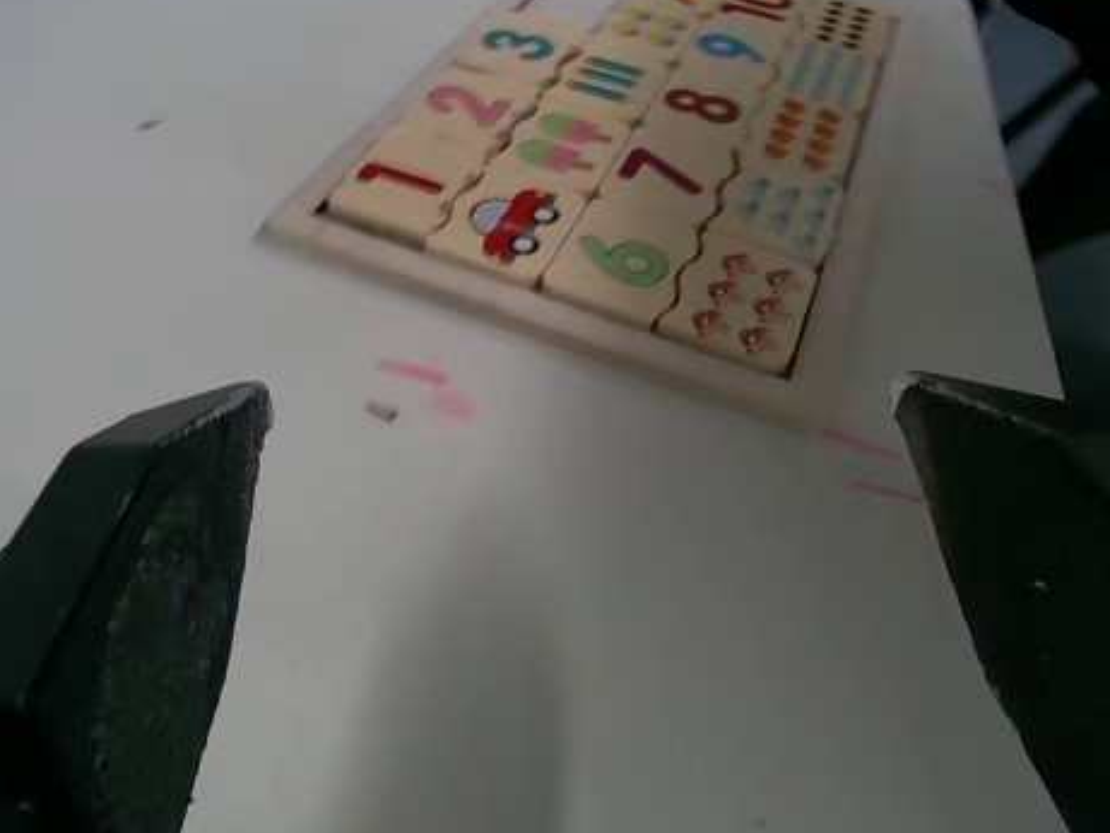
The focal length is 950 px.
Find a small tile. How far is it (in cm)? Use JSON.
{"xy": [509, 227], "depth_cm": 21.9}
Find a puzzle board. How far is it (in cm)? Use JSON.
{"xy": [632, 169], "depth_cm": 24.0}
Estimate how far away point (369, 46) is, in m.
0.285
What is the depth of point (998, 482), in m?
0.083
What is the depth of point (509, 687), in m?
0.145
